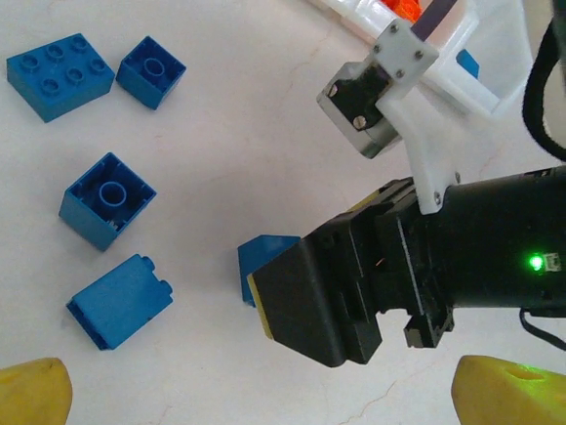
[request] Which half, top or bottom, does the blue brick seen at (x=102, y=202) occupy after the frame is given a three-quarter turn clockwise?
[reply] bottom
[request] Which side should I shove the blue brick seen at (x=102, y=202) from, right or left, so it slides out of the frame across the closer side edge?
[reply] right
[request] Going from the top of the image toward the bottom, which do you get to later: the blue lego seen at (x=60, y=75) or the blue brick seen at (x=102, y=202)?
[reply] the blue brick
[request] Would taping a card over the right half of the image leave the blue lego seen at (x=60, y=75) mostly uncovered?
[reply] yes
